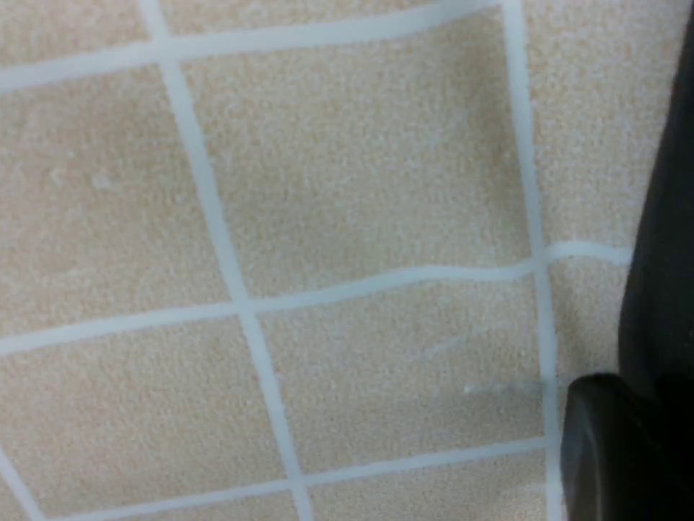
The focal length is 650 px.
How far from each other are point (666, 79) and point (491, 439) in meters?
0.07

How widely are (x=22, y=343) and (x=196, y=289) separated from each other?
1.15 inches

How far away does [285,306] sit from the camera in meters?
0.10

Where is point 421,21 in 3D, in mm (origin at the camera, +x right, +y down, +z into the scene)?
(10, -31, 84)

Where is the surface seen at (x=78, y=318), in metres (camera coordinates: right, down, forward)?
(-0.042, 0.009, 0.105)

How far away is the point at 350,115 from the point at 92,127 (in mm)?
34

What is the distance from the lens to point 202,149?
0.301ft

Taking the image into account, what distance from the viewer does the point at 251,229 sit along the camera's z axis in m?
0.10

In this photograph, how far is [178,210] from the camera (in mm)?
96

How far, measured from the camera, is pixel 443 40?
86 mm

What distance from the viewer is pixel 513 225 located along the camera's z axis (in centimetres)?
10.0

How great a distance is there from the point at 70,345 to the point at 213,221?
0.03 m

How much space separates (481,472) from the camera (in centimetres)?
12.6

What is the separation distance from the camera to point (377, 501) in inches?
5.07

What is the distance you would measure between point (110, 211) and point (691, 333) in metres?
0.09

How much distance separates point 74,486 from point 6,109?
7.0cm

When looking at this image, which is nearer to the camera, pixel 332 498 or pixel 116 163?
pixel 116 163

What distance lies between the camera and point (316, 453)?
0.12 m

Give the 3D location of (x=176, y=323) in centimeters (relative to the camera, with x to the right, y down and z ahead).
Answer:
(-2.7, 1.0, 10.6)

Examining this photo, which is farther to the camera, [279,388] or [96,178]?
[279,388]

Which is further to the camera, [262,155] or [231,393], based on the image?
[231,393]
